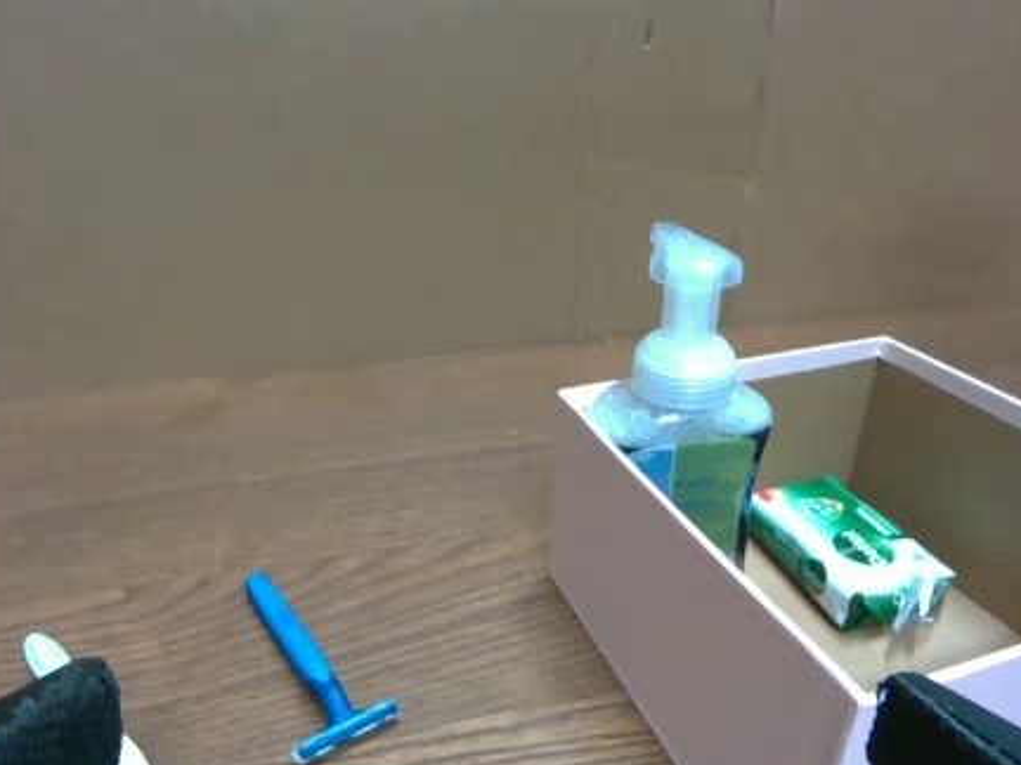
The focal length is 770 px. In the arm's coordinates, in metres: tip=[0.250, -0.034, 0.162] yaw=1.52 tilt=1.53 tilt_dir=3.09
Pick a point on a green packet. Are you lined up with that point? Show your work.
Green packet: pixel (844, 546)
Spot straight below the gripper: below the image
Error right in the image ≈ 0.162 m
Error up in the image ≈ 0.225 m
Image right, in the arm's axes = (cos(yaw), sin(yaw)) = (cos(1.52), sin(1.52)) = (0.051, 0.999)
Image up, in the arm's axes = (-sin(yaw), cos(yaw)) = (-0.999, 0.051)
Move = error right * image right + error up * image up = 0.162 * (0.051, 0.999) + 0.225 * (-0.999, 0.051) = (-0.217, 0.173) m
Goal = tip + move = (0.250, -0.034) + (-0.217, 0.173) = (0.033, 0.139) m
Length of the move = sqrt((-0.217)^2 + 0.173^2) = 0.278 m
Lined up (within 0.02 m)? 0.278 >= 0.02, so no
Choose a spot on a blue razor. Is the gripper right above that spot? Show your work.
Blue razor: pixel (310, 669)
Spot straight below the gripper: below the image
Error right in the image ≈ -0.076 m
Error up in the image ≈ 0.157 m
Image right, in the arm's axes = (cos(yaw), sin(yaw)) = (cos(1.52), sin(1.52)) = (0.051, 0.999)
Image up, in the arm's axes = (-sin(yaw), cos(yaw)) = (-0.999, 0.051)
Move = error right * image right + error up * image up = -0.076 * (0.051, 0.999) + 0.157 * (-0.999, 0.051) = (-0.161, -0.068) m
Goal = tip + move = (0.250, -0.034) + (-0.161, -0.068) = (0.089, -0.102) m
Length of the move = sqrt((-0.161)^2 + (-0.068)^2) = 0.175 m
Lined up (within 0.02 m)? 0.175 >= 0.02, so no
